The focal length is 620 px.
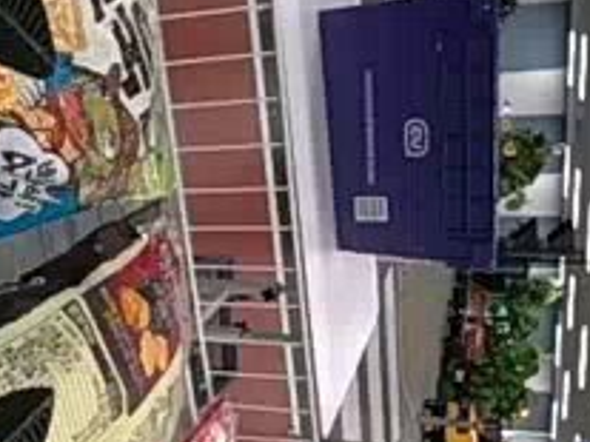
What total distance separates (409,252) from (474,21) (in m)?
0.467

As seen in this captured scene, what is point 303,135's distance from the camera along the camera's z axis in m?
1.160

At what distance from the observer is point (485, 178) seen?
116.5 centimetres

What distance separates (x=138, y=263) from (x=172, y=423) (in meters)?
0.095

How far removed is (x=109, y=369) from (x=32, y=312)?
1.78 inches

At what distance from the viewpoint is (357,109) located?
4.044ft

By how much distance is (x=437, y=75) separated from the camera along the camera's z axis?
114.3 centimetres

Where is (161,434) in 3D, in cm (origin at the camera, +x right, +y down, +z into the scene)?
(-7.2, 11.5, 33.1)

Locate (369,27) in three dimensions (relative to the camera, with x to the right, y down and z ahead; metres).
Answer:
(0.140, -0.365, 1.166)

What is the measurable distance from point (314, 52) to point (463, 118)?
1.017 feet

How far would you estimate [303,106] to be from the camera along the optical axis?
1150mm

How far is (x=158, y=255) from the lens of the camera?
1.188 ft

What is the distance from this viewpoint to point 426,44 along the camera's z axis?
1132 millimetres

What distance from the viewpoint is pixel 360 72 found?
1.204m

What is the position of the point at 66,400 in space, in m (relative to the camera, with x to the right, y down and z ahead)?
(-0.094, 0.074, 0.252)

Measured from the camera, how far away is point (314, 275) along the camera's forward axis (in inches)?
49.22

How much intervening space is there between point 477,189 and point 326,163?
30.9 centimetres
